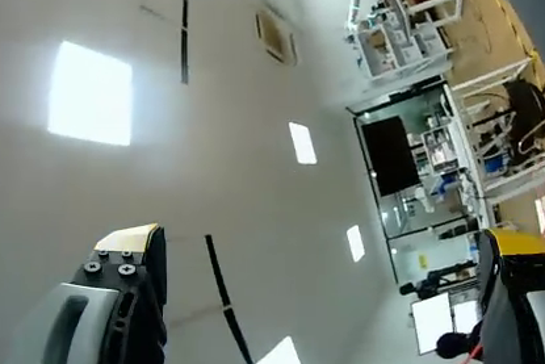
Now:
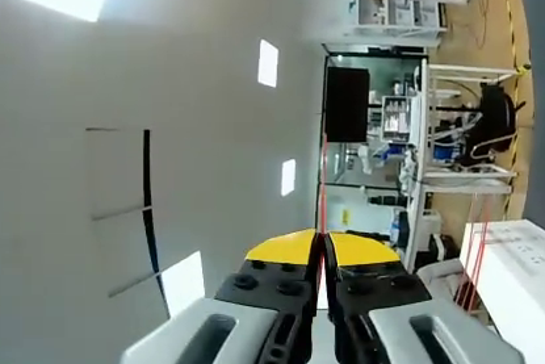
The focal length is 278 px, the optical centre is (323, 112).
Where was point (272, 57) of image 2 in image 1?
[304, 135]
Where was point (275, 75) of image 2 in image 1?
[312, 152]
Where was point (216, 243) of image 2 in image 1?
[303, 325]
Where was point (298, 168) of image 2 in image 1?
[363, 232]
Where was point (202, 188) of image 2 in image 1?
[276, 276]
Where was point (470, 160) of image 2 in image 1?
[521, 157]
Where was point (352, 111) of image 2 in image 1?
[397, 159]
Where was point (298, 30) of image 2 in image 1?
[319, 103]
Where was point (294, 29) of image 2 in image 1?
[315, 103]
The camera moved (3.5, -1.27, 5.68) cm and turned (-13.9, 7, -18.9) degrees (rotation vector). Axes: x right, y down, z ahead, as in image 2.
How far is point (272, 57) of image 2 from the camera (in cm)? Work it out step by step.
Match in image 1: (304, 135)
Lens distortion: small
With the camera's turn undone = (304, 135) rotated by (13.9, -7, 18.9) degrees = (274, 55)
Parallax in x = 274 - 272 = 2 px, too small to triangulate
Depth by eye ~ 390.7 cm
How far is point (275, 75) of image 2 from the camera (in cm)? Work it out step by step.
Match in image 1: (312, 152)
Lens distortion: small
With the camera's turn undone = (312, 152) rotated by (13.9, -7, 18.9) degrees = (277, 74)
Parallax in x = 277 - 275 = 2 px, too small to triangulate
Depth by eye ~ 405.2 cm
